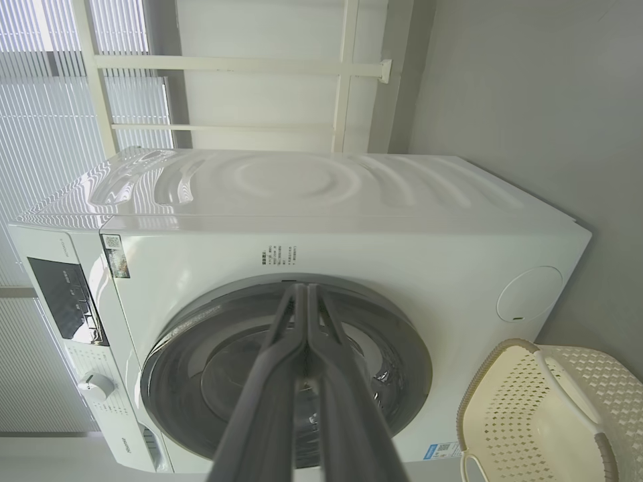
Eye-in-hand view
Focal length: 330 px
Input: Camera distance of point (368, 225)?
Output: 0.482 m
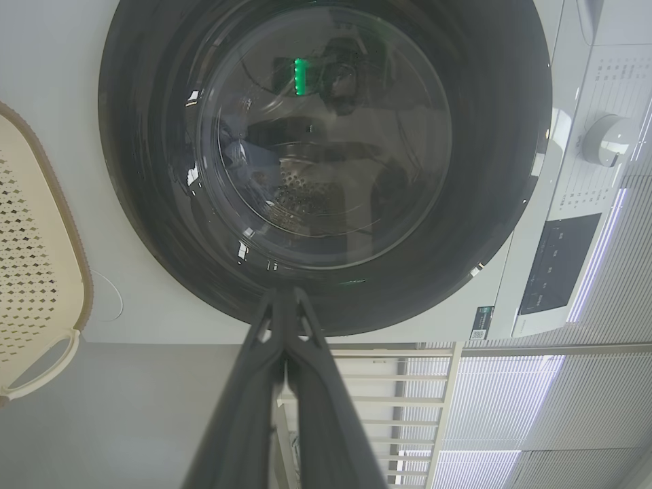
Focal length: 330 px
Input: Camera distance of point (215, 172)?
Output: 0.420 m
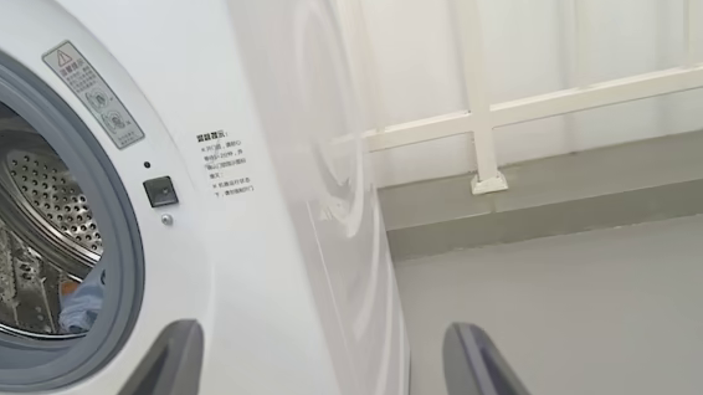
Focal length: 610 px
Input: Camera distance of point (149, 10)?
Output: 0.395 m
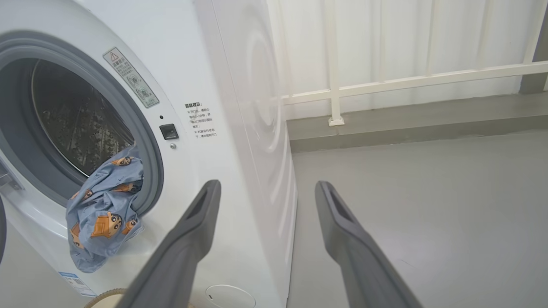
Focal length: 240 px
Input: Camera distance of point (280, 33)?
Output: 1.139 m
